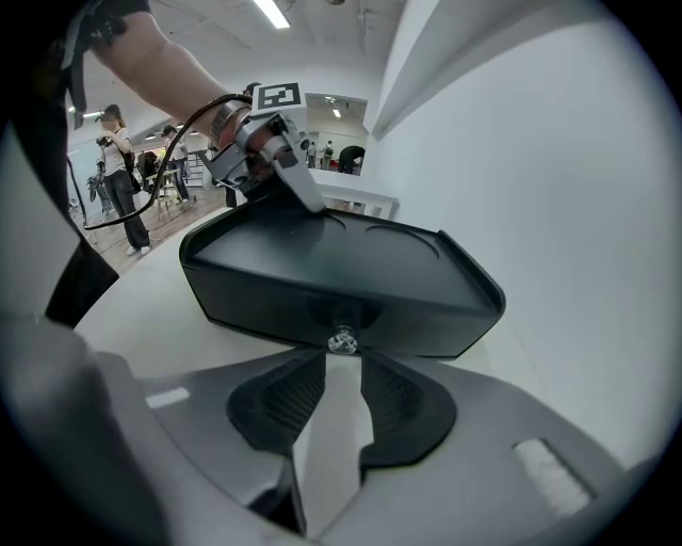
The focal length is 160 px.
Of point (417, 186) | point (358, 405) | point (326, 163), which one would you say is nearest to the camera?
point (358, 405)

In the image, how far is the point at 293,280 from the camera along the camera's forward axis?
0.323ft

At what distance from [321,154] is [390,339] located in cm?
500.4

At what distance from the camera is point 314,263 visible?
0.356ft

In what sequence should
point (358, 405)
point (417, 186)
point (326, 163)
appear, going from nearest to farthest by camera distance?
point (358, 405)
point (417, 186)
point (326, 163)

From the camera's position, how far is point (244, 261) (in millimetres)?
101

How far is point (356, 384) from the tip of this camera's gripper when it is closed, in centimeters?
3.7

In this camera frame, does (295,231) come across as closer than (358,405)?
No

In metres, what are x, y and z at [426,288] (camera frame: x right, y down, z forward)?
(0.062, 0.014, 0.110)

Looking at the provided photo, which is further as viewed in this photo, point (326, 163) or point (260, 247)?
point (326, 163)

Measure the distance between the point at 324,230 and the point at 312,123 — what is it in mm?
5471

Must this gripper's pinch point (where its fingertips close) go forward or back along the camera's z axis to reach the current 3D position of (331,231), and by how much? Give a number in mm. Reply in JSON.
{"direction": "forward", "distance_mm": 35}

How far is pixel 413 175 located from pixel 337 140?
4.309 meters

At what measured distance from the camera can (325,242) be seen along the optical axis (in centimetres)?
12.9

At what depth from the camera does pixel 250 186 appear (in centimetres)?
20.0

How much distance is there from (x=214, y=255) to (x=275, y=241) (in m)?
0.048

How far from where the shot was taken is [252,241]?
11.5 cm

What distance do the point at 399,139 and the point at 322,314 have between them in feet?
4.725

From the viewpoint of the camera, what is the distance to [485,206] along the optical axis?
0.836ft

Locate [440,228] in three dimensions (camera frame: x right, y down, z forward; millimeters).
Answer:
(288, -121, 424)

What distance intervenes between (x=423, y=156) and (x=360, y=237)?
0.715 meters

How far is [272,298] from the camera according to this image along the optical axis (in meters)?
0.086

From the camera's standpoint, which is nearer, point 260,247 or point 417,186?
point 260,247

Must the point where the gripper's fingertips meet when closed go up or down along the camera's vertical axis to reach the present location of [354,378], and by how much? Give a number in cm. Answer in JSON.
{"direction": "down", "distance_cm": 3.0}

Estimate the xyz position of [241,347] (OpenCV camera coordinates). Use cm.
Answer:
(-8.5, 6.5, 11.4)

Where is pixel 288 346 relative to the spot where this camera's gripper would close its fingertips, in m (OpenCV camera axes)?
(-0.039, 0.011, 0.017)

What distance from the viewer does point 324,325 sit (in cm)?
10.9
